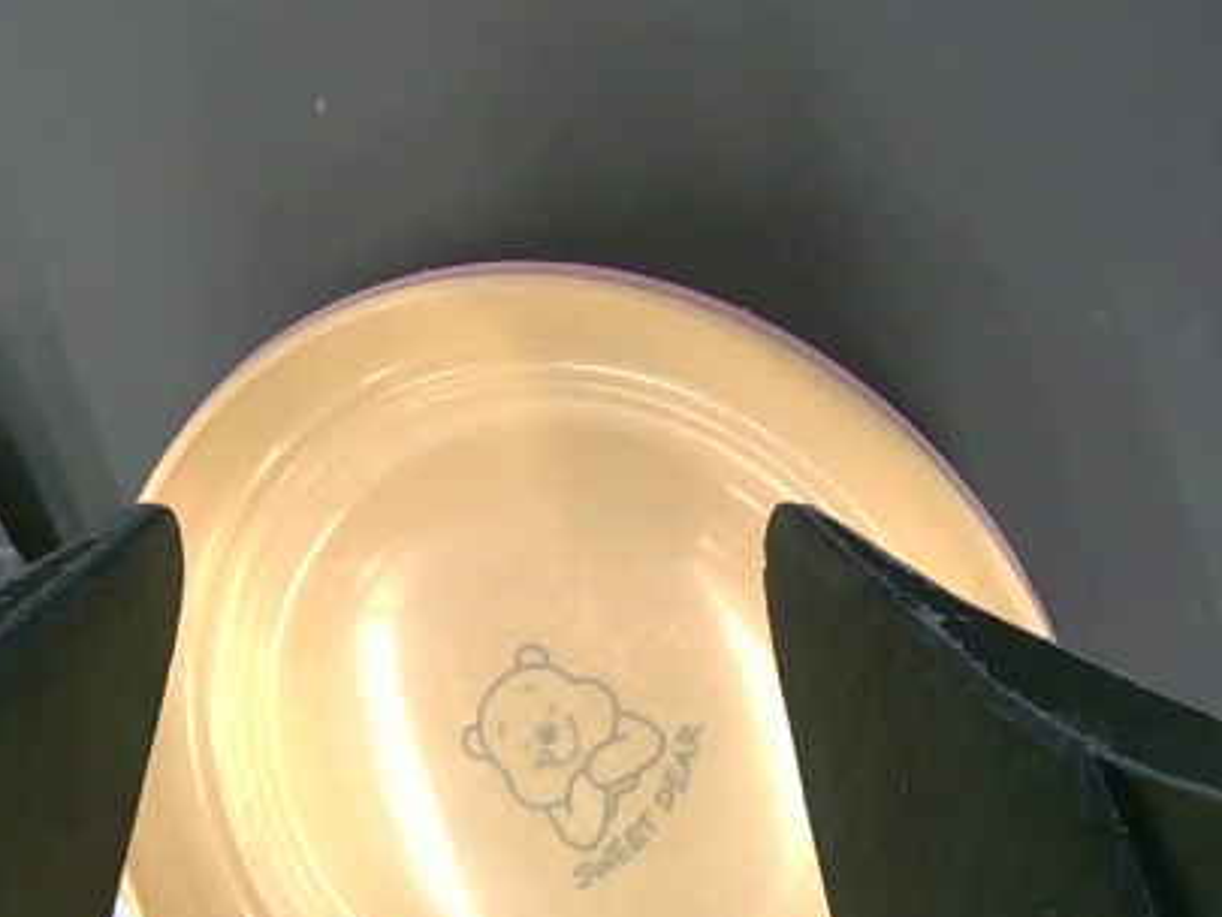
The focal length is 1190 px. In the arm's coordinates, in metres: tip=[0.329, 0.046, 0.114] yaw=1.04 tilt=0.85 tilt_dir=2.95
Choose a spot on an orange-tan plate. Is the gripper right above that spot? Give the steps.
Orange-tan plate: at (472, 818)
Where the gripper would land: (632, 441)
Offset right in the image ≈ -0.035 m
Offset up in the image ≈ -0.084 m
Image right, in the arm's axes = (cos(yaw), sin(yaw)) = (cos(1.04), sin(1.04)) = (0.506, 0.862)
Image up, in the arm's axes = (-sin(yaw), cos(yaw)) = (-0.862, 0.506)
Move = offset right × image right + offset up × image up = -0.035 × (0.506, 0.862) + (-0.084) × (-0.862, 0.506) = (0.055, -0.073) m
New position = tip + move = (0.329, 0.046) + (0.055, -0.073) = (0.384, -0.027) m
Length of the move = √(0.055² + (-0.073)²) = 0.091 m
Lined up (within 0.02 m)? 0.091 ≥ 0.02, so no
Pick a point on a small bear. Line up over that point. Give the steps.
Small bear: at (556, 734)
Where the gripper would land: (632, 441)
Offset right in the image ≈ -0.016 m
Offset up in the image ≈ -0.063 m
Image right, in the arm's axes = (cos(yaw), sin(yaw)) = (cos(1.04), sin(1.04)) = (0.506, 0.862)
Image up, in the arm's axes = (-sin(yaw), cos(yaw)) = (-0.862, 0.506)
Move = offset right × image right + offset up × image up = -0.016 × (0.506, 0.862) + (-0.063) × (-0.862, 0.506) = (0.046, -0.046) m
New position = tip + move = (0.329, 0.046) + (0.046, -0.046) = (0.375, 0.000) m
Length of the move = √(0.046² + (-0.046)²) = 0.065 m
Already lined up (within 0.02 m)? 0.065 ≥ 0.02, so no
